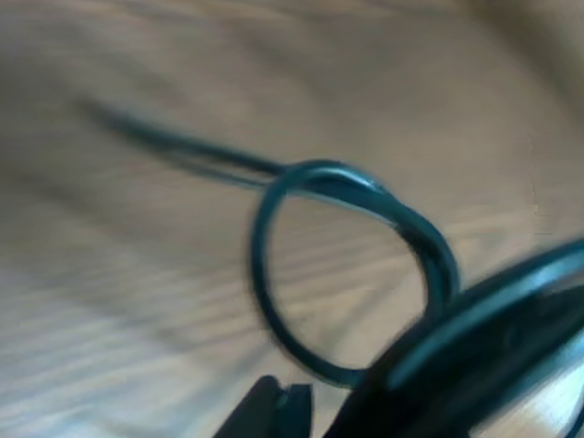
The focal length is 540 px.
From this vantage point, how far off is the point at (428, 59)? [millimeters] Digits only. 405
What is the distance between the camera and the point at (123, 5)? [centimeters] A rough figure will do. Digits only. 30
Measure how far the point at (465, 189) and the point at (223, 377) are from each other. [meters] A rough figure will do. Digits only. 0.23
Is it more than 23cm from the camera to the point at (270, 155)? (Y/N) Y
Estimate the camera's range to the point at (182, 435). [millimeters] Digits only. 265
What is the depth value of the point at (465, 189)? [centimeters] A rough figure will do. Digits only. 40
